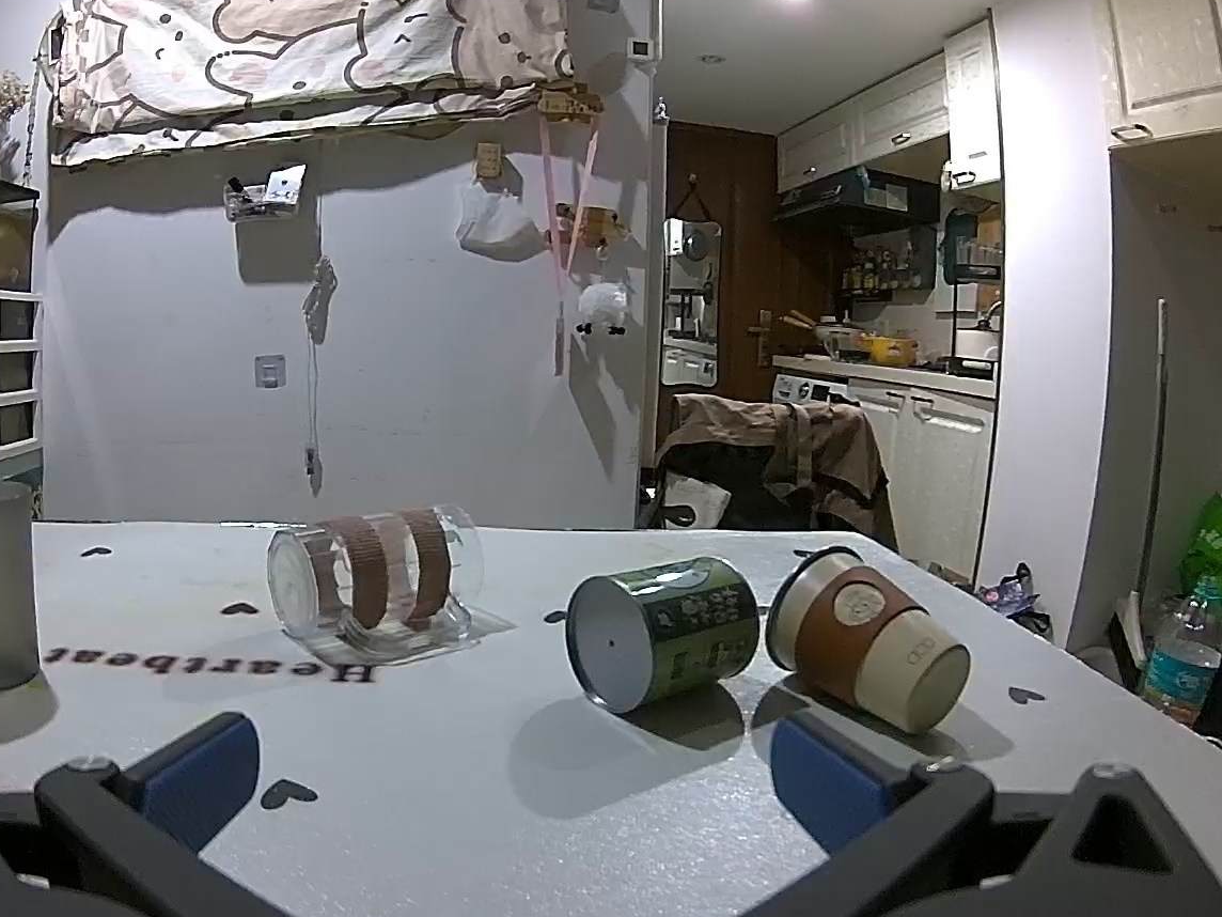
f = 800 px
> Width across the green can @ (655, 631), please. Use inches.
Close to 2.6 inches.
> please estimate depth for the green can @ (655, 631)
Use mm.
About 382 millimeters.
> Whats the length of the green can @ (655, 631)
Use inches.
close to 4.2 inches
